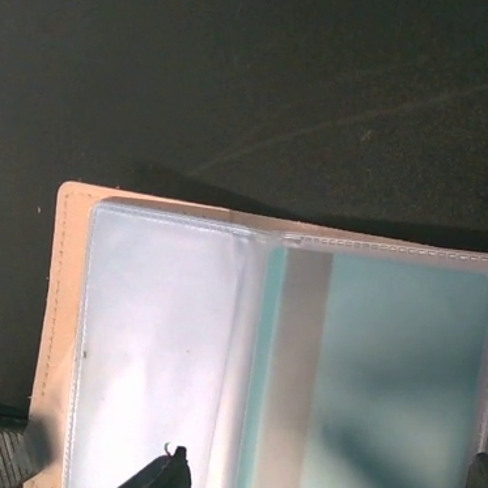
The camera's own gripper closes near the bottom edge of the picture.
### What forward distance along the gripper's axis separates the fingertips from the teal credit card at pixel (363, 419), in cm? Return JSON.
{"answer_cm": 1.1}

